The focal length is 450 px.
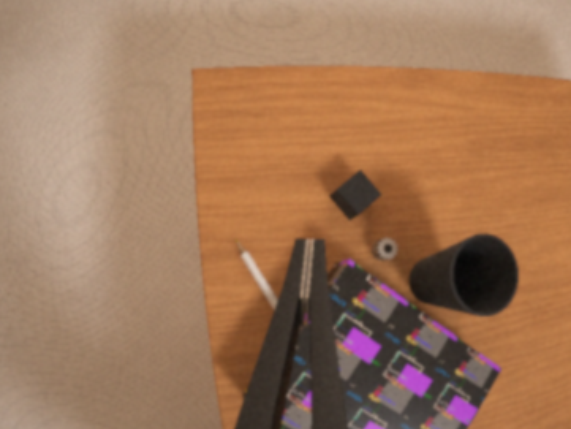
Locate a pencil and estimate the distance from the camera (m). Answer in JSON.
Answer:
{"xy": [257, 276], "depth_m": 0.440}

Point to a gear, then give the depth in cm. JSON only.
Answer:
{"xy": [388, 247], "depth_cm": 46.1}

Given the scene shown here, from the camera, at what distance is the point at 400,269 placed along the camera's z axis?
47.0 cm

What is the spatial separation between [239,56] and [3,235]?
0.783 metres

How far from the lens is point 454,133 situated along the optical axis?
510 millimetres

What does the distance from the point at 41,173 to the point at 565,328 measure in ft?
3.783

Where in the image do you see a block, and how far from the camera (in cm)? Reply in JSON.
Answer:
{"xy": [355, 195], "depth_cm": 44.2}

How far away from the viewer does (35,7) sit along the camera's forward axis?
1109 millimetres

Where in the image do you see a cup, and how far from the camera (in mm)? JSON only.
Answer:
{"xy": [473, 276], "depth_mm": 430}

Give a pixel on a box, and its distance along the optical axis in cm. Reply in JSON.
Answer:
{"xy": [393, 383], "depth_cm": 38.9}

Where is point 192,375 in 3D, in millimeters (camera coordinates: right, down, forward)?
(-226, 382, 1011)

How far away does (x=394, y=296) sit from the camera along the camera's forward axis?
0.404 m

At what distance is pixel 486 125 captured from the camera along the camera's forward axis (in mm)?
520

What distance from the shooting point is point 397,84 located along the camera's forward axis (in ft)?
1.675

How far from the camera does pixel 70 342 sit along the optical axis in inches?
38.60

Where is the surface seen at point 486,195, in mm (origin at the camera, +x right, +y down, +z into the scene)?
(240, -22, 502)

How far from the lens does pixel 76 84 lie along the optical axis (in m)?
1.091
